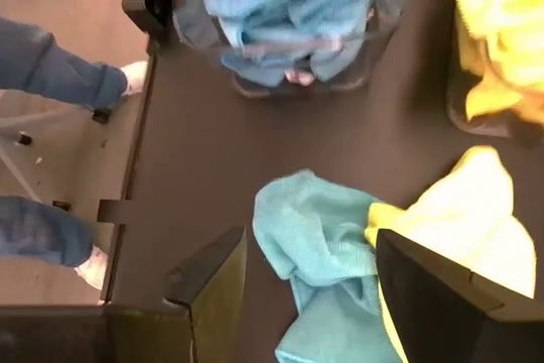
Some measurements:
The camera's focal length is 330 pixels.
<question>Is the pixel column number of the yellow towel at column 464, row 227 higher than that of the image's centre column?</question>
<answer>yes</answer>
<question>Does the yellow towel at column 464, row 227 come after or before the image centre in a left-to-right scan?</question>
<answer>after</answer>
